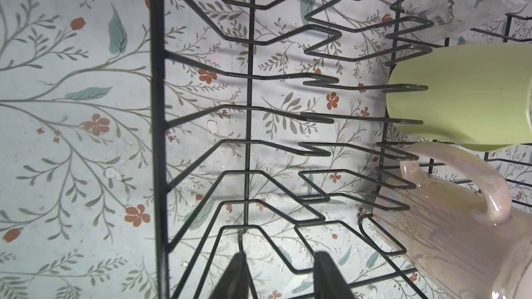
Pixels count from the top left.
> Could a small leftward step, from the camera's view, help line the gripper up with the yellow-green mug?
no
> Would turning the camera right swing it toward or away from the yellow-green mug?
toward
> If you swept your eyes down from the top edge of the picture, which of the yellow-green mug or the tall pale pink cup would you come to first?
the yellow-green mug
